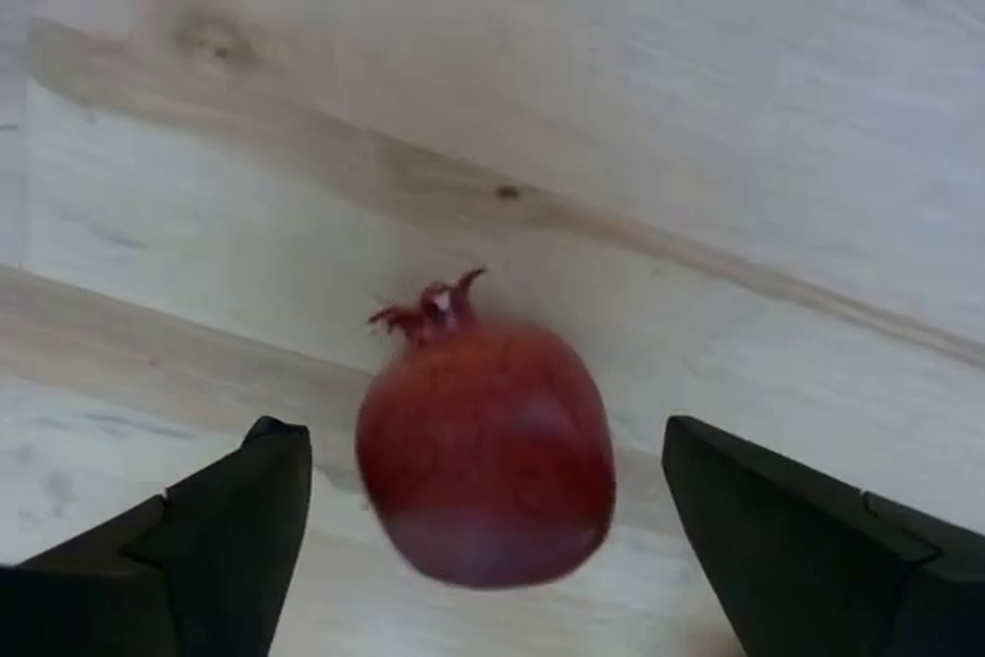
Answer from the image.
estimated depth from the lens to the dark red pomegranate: 0.09 m
